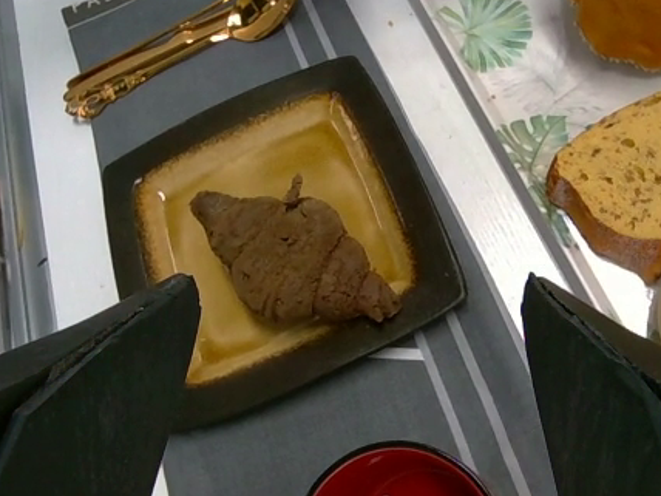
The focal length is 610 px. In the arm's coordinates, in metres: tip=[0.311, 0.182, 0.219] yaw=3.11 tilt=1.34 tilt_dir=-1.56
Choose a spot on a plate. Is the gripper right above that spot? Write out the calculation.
Plate: pixel (317, 122)
Spot straight below the gripper: (441, 410)
Error right in the image ≈ -0.075 m
Error up in the image ≈ 0.186 m
Image right, in the arm's axes = (cos(yaw), sin(yaw)) = (cos(3.11), sin(3.11)) = (-1.000, 0.032)
Image up, in the arm's axes = (-sin(yaw), cos(yaw)) = (-0.032, -1.000)
Move = error right * image right + error up * image up = -0.075 * (-1.000, 0.032) + 0.186 * (-0.032, -1.000) = (0.069, -0.188) m
Goal = tip + move = (0.311, 0.182) + (0.069, -0.188) = (0.380, -0.006) m
Distance to move = sqrt(0.069^2 + (-0.188)^2) = 0.200 m
Lined up (within 0.02 m)? 0.200 >= 0.02, so no
